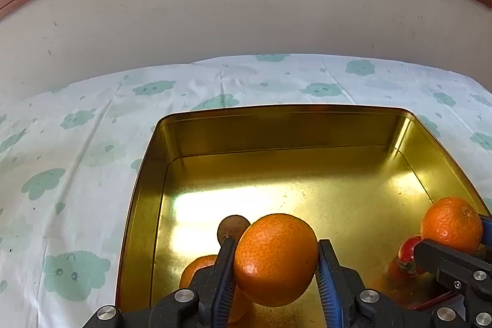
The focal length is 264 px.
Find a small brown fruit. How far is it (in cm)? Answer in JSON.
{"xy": [232, 225], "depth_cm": 16.3}
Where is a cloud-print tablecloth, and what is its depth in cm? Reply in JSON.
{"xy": [61, 188], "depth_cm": 20.1}
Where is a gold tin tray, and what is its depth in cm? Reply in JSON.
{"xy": [291, 128], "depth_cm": 23.5}
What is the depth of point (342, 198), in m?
0.214
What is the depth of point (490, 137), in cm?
31.2
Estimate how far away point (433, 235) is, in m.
0.128
